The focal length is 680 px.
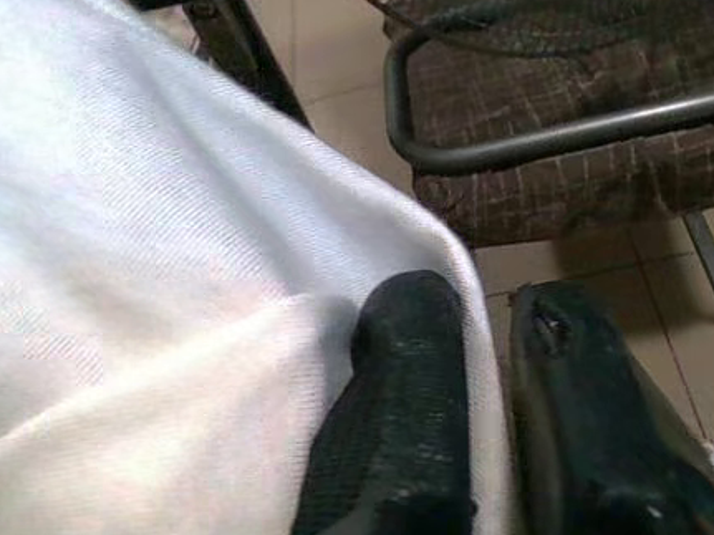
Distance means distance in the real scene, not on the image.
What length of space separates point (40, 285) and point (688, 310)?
3.164 feet

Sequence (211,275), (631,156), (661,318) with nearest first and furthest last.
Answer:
(211,275)
(631,156)
(661,318)

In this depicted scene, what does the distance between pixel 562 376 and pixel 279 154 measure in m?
0.052

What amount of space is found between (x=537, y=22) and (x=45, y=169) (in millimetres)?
667

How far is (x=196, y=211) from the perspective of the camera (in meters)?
0.092

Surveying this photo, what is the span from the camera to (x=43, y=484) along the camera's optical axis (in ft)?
0.267

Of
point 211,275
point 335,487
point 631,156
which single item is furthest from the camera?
point 631,156

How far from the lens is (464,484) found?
6.1cm

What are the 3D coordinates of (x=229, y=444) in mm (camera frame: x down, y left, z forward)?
(19, 14, 76)

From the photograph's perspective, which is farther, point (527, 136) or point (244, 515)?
point (527, 136)

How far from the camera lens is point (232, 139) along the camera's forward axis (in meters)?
0.098

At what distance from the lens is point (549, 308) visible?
3.13 inches

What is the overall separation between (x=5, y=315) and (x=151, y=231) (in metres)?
0.020

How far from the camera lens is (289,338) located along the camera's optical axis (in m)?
0.080

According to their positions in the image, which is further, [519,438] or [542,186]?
[542,186]

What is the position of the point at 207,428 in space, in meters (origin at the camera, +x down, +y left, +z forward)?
(0.018, 0.016, 0.077)

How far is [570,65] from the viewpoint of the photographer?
0.651 metres

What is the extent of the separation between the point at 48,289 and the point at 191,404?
0.085 feet

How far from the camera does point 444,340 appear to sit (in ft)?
0.246

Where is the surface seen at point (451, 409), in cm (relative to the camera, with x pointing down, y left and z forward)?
(1.4, -0.9, 6.7)

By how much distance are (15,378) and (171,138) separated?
0.119 feet

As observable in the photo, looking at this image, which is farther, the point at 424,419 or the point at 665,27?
the point at 665,27

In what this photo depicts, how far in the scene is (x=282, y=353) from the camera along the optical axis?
0.258 ft
